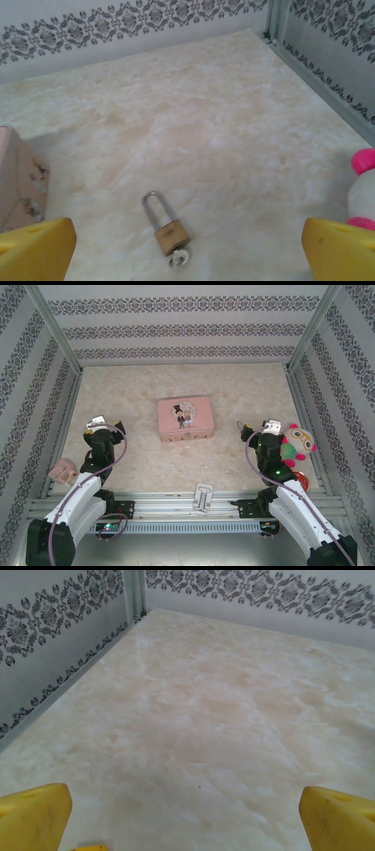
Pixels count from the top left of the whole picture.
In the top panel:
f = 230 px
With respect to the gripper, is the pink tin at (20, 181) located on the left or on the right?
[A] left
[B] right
[A] left
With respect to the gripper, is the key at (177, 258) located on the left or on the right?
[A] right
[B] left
[B] left
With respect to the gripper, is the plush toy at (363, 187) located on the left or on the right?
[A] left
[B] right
[B] right
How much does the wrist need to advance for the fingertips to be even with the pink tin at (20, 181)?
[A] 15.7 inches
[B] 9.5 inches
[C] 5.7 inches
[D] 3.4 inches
[C] 5.7 inches
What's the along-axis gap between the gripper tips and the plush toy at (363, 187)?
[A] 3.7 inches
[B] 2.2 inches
[A] 3.7 inches
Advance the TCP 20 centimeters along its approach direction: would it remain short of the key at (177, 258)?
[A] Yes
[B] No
[B] No
